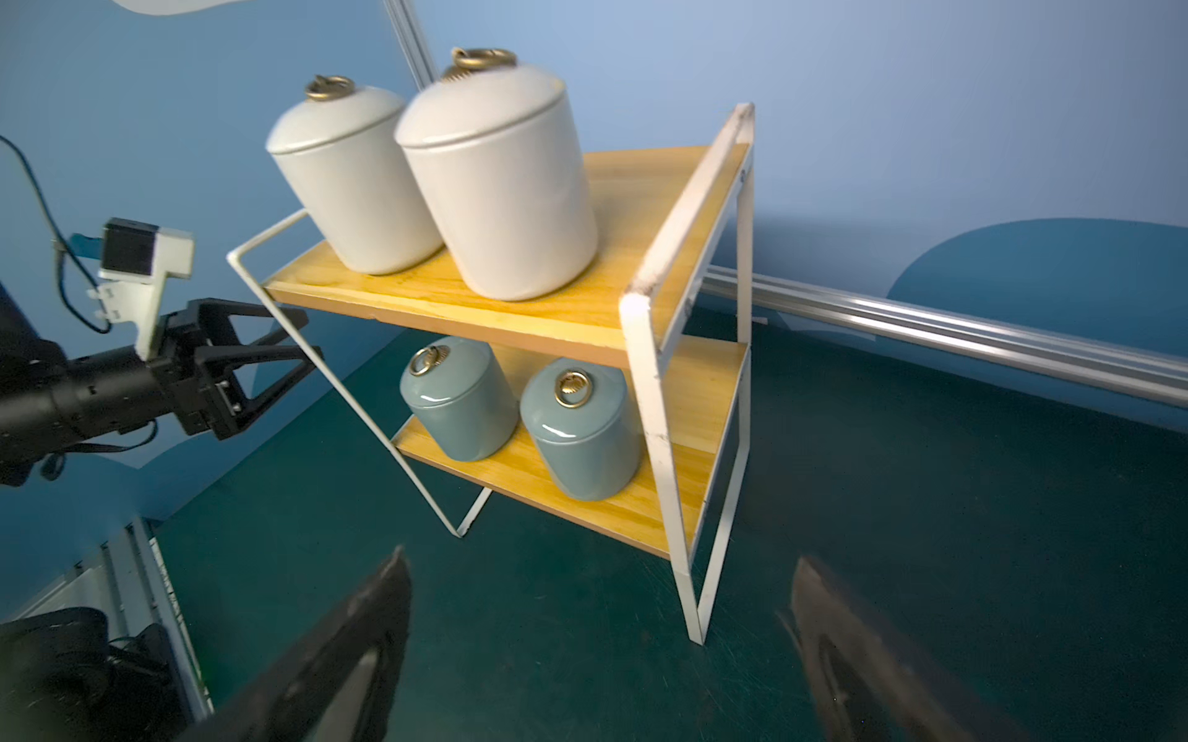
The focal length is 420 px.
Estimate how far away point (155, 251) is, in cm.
29.5
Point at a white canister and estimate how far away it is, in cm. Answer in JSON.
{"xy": [336, 153], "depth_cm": 20.9}
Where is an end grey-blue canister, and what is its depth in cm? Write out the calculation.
Pixel: (455, 390)
Opposite edges: (431, 344), (491, 454)
Span in the image = √((491 - 431)² + (454 - 344)²) = 125 px
Real span ≈ 10.0 cm
Depth = focal length · real span / span in the image = 420 · 10.0 / 125 = 33.6 cm
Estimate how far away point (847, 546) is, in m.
0.41
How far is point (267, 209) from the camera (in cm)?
66.0
